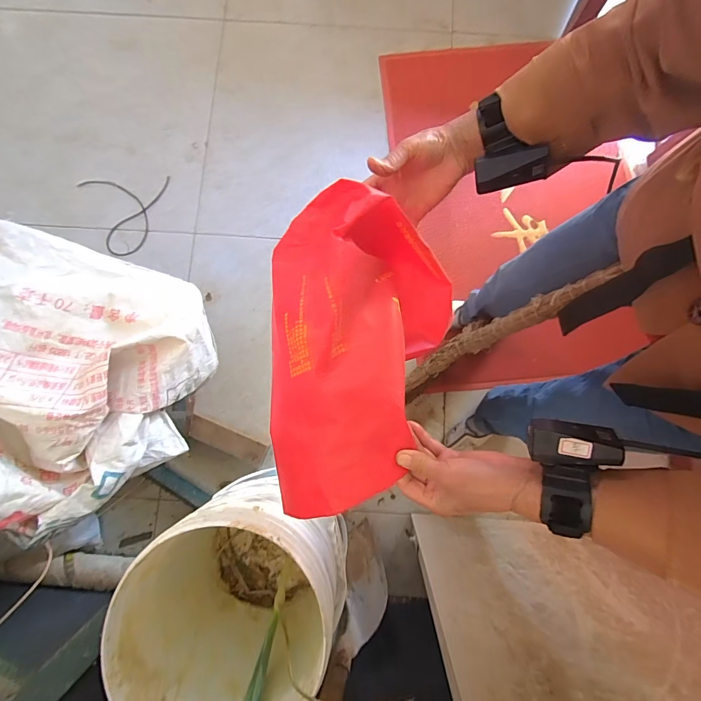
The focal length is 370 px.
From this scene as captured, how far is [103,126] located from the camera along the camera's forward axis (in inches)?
52.82

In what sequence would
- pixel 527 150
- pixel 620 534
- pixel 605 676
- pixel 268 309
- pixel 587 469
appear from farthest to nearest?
pixel 268 309 > pixel 605 676 > pixel 527 150 > pixel 587 469 > pixel 620 534

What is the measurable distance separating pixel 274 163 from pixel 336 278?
1.12 meters

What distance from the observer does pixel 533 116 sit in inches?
14.07

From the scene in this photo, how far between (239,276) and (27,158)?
2.807 ft

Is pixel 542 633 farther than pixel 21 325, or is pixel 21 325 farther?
pixel 542 633

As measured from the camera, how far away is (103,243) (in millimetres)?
1275

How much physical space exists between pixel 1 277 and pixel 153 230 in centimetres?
69.2

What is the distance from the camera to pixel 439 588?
2.533ft

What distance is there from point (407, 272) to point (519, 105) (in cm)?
19.6

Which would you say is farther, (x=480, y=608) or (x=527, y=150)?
(x=480, y=608)

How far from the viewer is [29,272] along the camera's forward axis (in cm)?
64.0

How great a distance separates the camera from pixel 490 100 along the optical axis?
0.37m

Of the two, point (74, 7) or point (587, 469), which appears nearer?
point (587, 469)

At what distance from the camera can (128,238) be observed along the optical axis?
1.25 meters

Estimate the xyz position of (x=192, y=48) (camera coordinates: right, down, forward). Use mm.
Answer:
(-594, -1137, 1394)

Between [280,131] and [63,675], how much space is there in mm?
1464

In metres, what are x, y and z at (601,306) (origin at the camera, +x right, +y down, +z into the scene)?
(0.261, -0.046, 0.386)

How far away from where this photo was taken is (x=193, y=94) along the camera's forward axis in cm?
138.4

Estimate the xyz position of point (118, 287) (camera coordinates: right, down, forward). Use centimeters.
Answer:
(-42.7, -11.6, 68.2)

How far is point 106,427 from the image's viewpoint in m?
0.67

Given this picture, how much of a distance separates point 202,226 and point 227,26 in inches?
32.90

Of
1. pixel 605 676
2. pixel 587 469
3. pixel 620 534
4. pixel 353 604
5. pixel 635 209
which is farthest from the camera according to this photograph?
pixel 353 604
